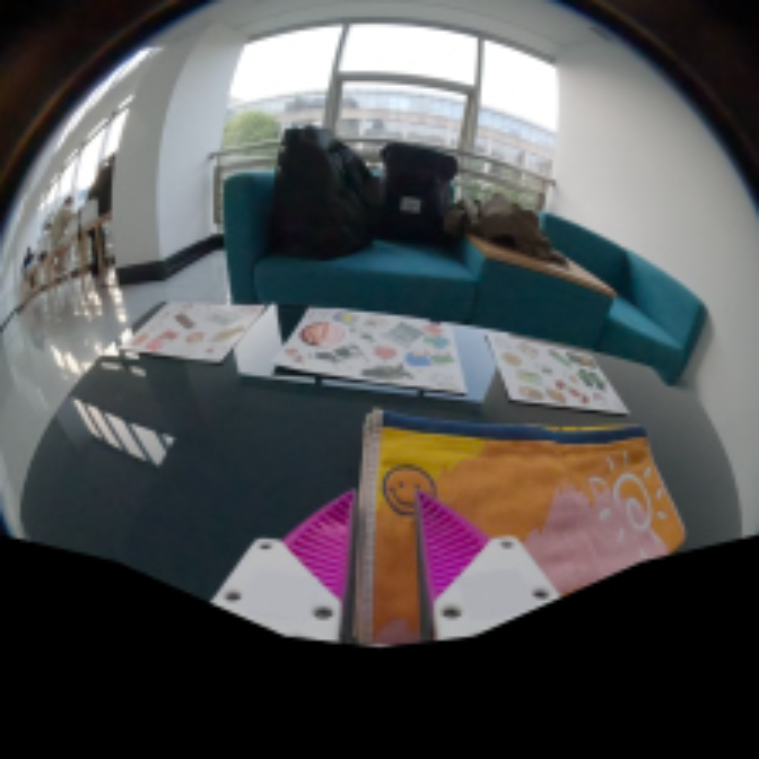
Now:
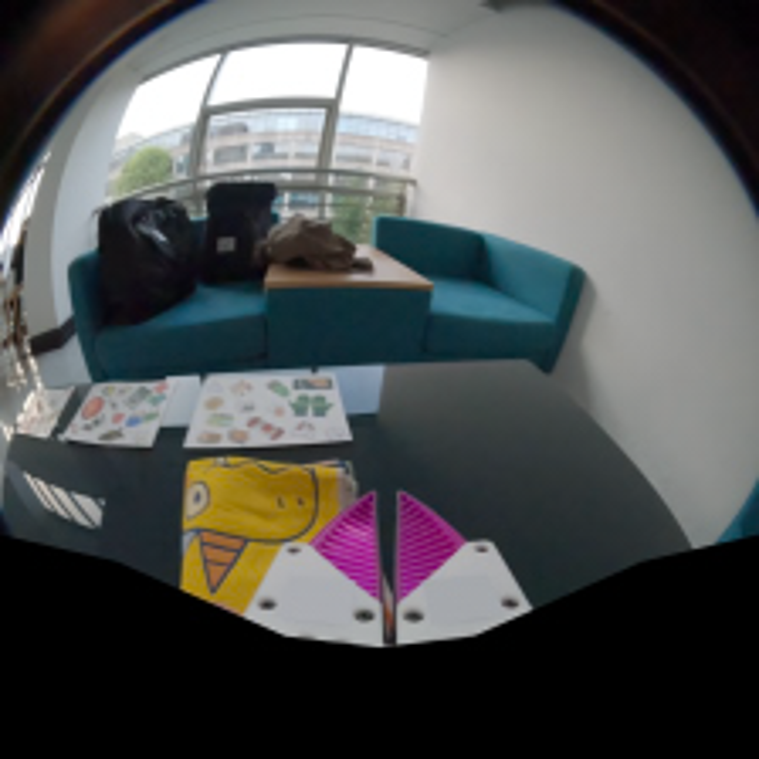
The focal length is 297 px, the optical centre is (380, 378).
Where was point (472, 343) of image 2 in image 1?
[629, 353]
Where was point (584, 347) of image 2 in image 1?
[698, 377]
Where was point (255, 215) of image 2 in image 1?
[441, 183]
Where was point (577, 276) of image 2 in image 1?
[703, 312]
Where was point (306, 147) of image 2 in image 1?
[448, 129]
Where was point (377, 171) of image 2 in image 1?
[520, 167]
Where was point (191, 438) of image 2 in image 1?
[510, 389]
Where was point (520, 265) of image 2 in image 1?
[658, 289]
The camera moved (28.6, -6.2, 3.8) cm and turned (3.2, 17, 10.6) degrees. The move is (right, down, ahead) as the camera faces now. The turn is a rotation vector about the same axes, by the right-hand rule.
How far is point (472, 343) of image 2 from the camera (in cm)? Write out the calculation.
In image 1: (629, 353)
Lens distortion: too large to triangulate
Depth ~ 93.7 cm
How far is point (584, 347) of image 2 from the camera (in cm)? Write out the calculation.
In image 1: (698, 377)
Lens distortion: too large to triangulate
Depth ~ 96.3 cm
